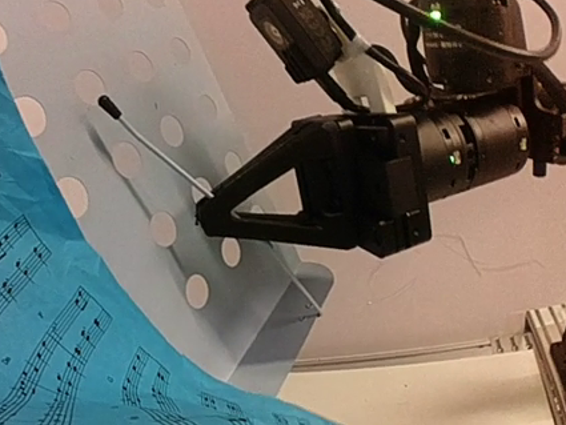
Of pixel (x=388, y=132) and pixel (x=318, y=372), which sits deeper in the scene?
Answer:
That would be pixel (x=318, y=372).
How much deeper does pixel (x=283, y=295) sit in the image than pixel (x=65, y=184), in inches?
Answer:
About 4.4 in further away.
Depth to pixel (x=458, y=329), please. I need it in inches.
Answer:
About 31.5 in from the camera.
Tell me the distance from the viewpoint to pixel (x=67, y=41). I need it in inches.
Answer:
Maybe 7.6 in.
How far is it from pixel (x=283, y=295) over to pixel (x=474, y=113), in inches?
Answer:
About 6.5 in apart.
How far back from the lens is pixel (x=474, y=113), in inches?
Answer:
9.4 in, roughly.
